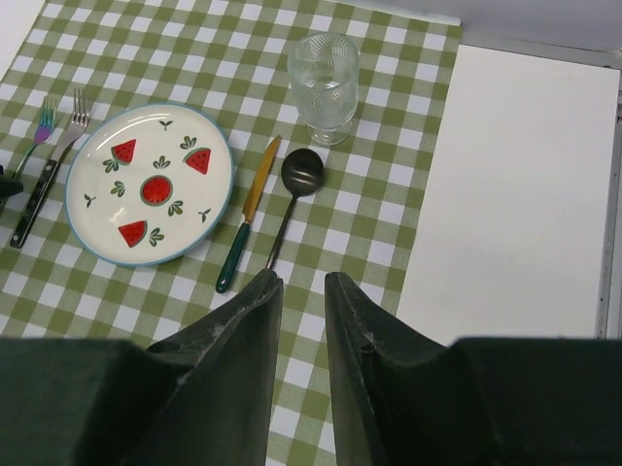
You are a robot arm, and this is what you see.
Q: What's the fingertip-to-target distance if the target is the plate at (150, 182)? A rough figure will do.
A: About 37 cm
